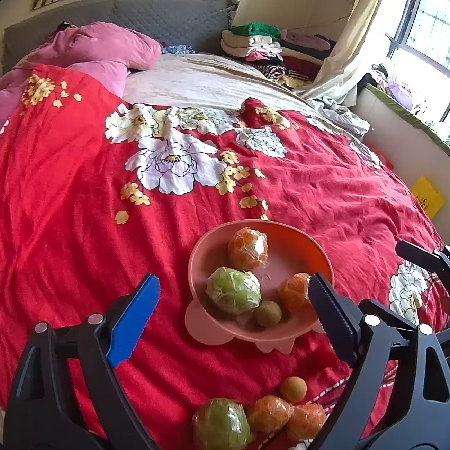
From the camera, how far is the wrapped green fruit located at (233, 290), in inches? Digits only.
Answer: 6.9
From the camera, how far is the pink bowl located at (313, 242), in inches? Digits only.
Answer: 9.5
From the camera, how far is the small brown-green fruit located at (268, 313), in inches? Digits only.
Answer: 7.2
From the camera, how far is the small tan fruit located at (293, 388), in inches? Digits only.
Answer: 5.6
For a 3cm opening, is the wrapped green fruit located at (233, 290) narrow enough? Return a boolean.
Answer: False
